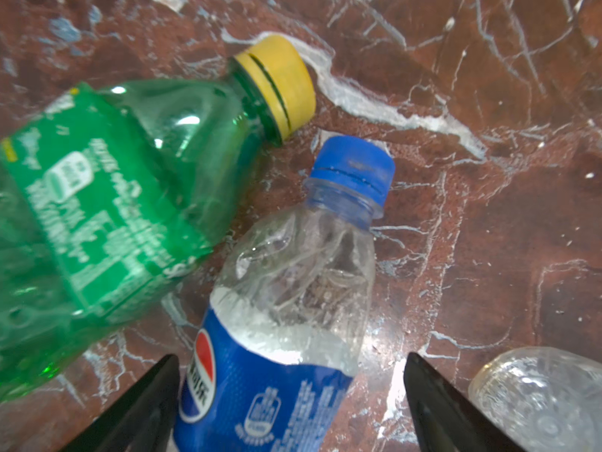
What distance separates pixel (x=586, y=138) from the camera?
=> 0.127 m.
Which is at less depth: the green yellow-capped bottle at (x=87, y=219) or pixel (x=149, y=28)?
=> The green yellow-capped bottle at (x=87, y=219).
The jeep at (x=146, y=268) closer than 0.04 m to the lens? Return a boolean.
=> No jeep in view.
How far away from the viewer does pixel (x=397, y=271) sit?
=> 0.127 m.
